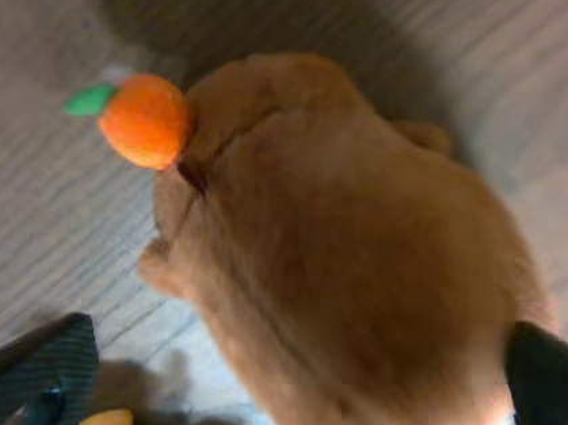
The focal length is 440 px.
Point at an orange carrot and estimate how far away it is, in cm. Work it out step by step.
Position in the image: (145, 119)
Endpoints: (103, 84), (182, 148)
Apparent span = √((182 - 103)² + (148 - 84)²) = 102 px
Real span ≈ 2.1 cm
Depth = focal length · real span / apparent span = 440 · 2.1 / 102 = 9.1 cm
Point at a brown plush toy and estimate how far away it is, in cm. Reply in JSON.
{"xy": [339, 249], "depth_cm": 8.6}
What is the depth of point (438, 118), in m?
0.147
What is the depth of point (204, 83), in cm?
10.3
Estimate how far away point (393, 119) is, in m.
0.146
